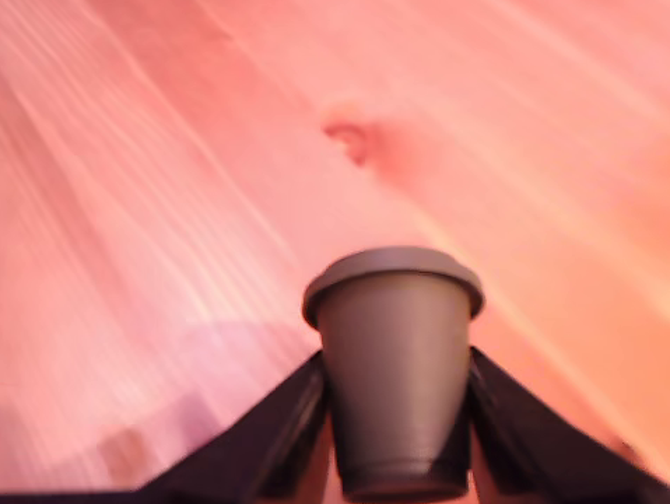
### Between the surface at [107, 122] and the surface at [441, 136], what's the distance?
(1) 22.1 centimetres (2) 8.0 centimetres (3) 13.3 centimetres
3

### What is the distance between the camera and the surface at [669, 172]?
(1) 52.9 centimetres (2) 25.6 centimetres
2

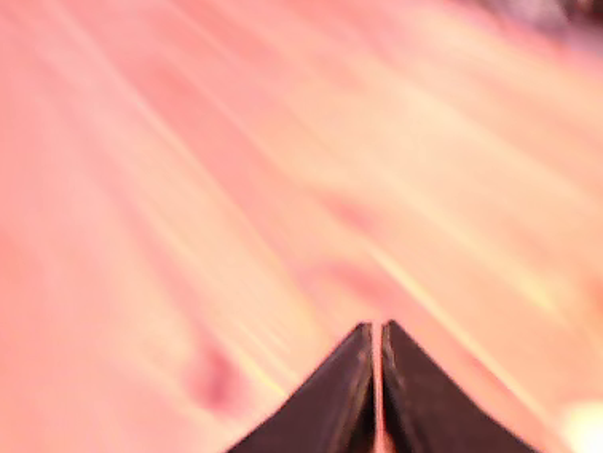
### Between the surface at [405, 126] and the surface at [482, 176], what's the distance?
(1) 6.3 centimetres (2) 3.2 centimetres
1

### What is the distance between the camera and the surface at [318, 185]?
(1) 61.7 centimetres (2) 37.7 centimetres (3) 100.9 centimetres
2

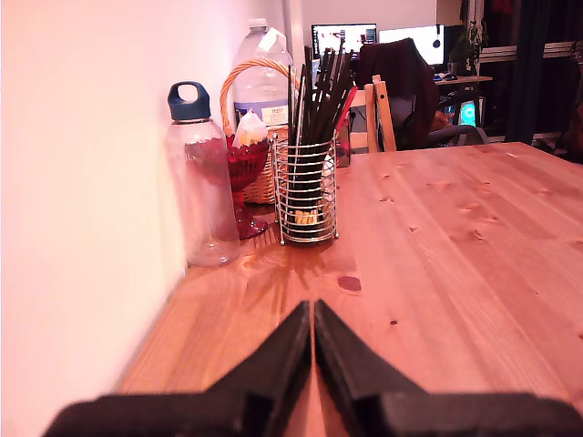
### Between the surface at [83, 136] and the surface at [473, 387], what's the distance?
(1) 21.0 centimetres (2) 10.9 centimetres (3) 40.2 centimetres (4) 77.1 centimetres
3

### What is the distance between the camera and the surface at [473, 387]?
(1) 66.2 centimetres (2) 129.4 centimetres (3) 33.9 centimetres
3

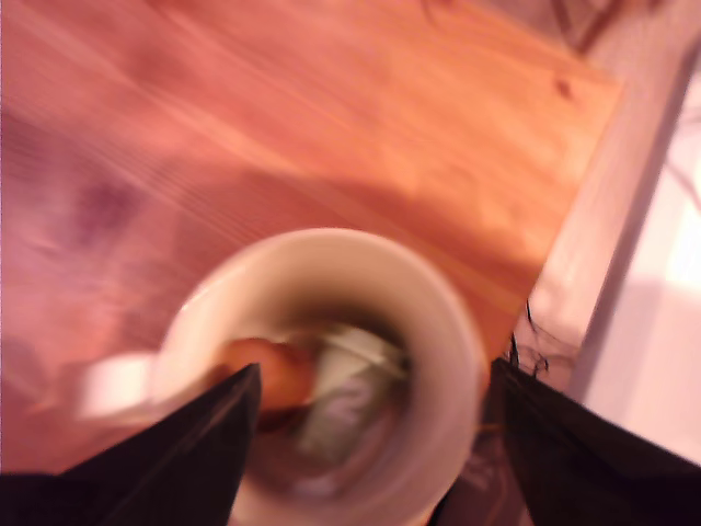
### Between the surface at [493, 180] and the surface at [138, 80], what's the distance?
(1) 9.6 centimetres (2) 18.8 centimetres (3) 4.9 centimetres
2

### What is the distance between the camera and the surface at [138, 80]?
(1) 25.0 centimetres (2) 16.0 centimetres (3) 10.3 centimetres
1

